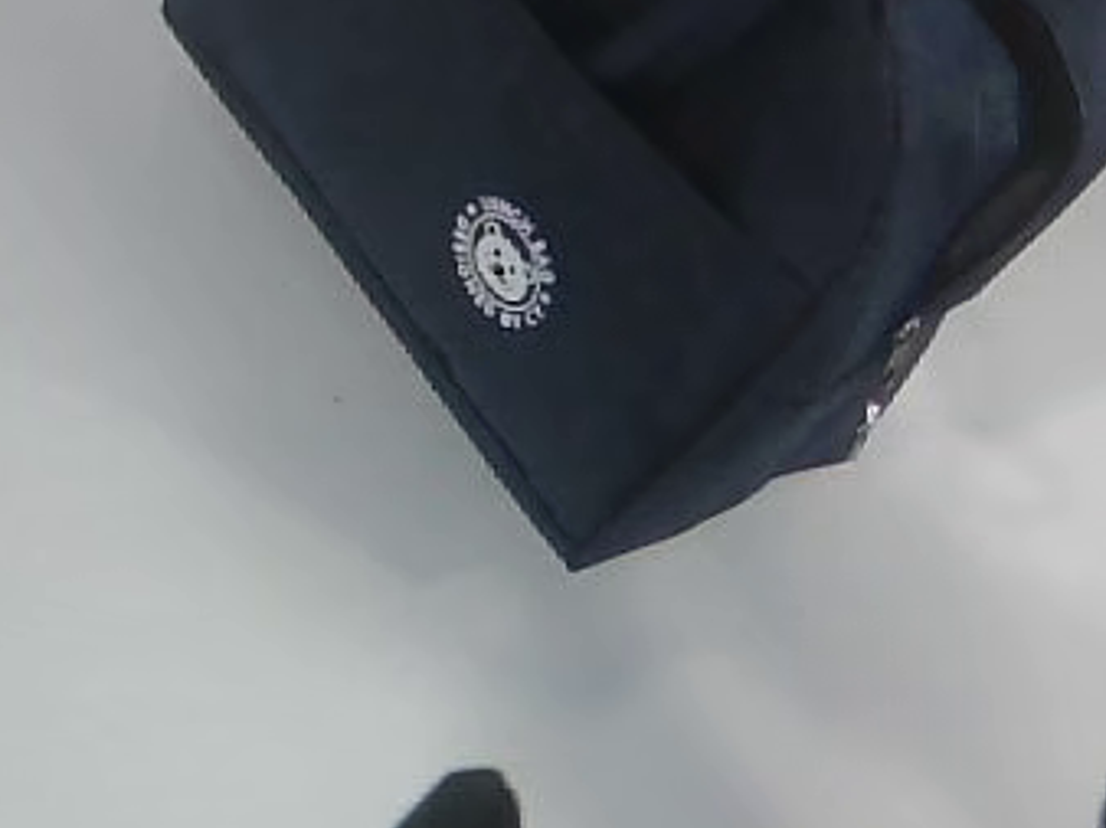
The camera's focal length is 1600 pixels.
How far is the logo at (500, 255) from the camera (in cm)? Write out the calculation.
Physical size ≈ 3.8 cm
Edges: (478, 198), (530, 329)
Size in the image = √((530 - 478)² + (329 - 198)²) = 141 px
Depth = focal length · physical size / size in the image = 1600 · 3.8 / 141 = 43.1 cm
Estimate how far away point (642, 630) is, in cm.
47.8
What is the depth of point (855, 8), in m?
0.359
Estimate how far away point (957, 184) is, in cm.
38.8
